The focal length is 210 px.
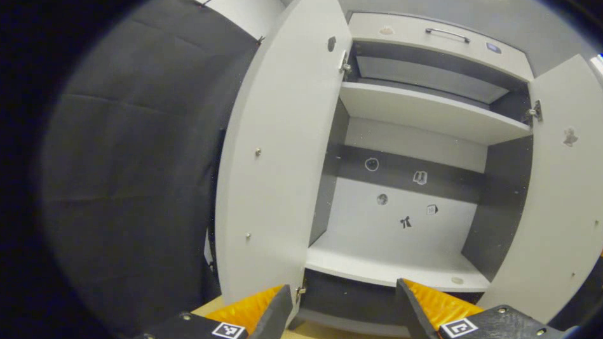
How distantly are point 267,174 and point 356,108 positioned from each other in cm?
43.7

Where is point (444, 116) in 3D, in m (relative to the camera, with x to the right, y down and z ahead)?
(0.354, -0.165, 0.409)

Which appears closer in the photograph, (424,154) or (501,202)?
(501,202)

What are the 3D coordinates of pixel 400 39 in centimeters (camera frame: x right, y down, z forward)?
(21.7, -37.0, 35.5)

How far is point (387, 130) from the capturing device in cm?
61.7

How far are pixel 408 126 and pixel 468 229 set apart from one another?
0.471 metres

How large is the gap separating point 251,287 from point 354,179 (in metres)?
0.517

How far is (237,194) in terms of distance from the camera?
17.8 centimetres

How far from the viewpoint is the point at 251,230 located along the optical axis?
206 millimetres

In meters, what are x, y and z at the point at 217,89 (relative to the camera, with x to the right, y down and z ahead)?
(-0.482, -0.505, 0.984)

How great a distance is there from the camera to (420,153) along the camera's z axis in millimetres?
577

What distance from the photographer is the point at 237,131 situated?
162 mm

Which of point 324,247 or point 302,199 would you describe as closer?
point 302,199

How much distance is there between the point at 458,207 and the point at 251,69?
0.715 m

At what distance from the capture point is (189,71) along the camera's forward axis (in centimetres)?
78.0

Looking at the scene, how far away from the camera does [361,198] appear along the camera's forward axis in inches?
25.10

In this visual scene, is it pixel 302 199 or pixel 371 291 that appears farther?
pixel 371 291

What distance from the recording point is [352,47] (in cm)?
45.0

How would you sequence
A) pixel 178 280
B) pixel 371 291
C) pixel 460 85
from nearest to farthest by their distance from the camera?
pixel 460 85 < pixel 371 291 < pixel 178 280

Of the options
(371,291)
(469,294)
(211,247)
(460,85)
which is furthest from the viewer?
(211,247)

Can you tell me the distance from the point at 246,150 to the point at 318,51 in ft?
0.698

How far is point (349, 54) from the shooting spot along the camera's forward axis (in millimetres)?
432

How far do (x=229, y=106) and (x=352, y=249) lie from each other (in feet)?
3.457
